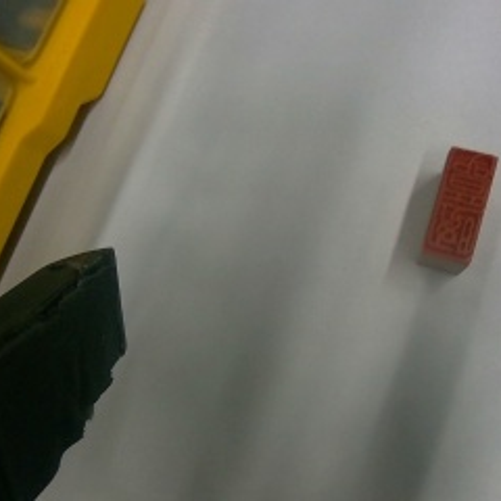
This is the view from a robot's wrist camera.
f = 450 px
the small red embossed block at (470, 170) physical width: 1.4 cm
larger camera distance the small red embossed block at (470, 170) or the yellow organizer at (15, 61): The yellow organizer
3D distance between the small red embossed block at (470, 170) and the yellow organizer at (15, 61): 16.3 cm
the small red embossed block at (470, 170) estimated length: 3.7 cm
